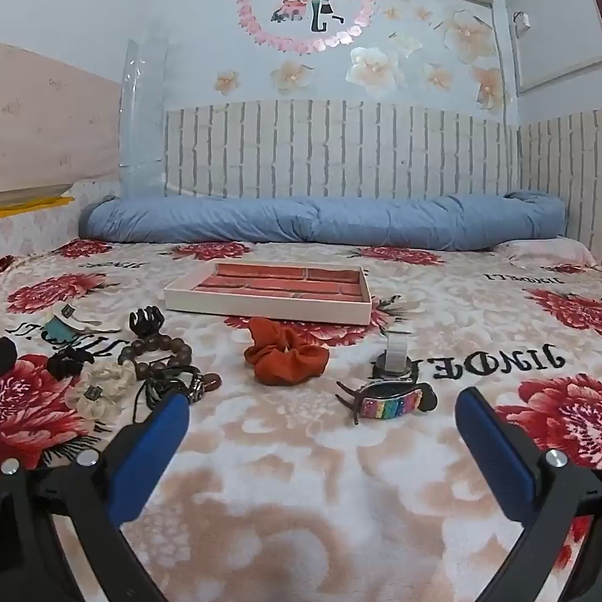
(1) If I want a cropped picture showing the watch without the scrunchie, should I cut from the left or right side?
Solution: left
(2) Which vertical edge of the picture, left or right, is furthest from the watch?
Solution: left
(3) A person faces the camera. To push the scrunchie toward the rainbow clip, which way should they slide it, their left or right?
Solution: left
